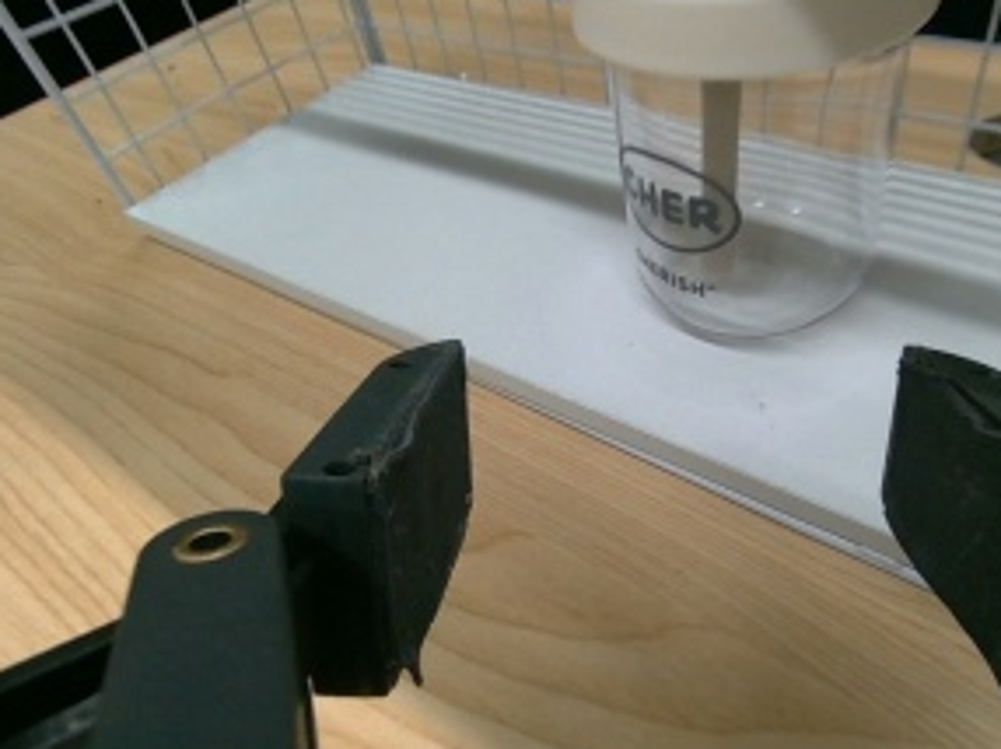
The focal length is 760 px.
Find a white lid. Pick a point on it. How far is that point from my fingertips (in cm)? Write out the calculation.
Where the fingertips would meet: at (678, 418), depth ≈ 11.2 cm
White lid: at (708, 15), depth ≈ 15.1 cm
Forward = object depth - fingertip depth = 15.1 - 11.2 = 3.9 cm
Right of the fingertips ≈ 0.9 cm
Down from the fingertips ≈ -7.8 cm
Distance = √(forward² + right² + down²) = √(3.9² + 0.9² + (-7.8)²) = 8.8 cm
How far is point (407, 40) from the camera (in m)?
0.47
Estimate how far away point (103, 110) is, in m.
0.45
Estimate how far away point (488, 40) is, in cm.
44.9
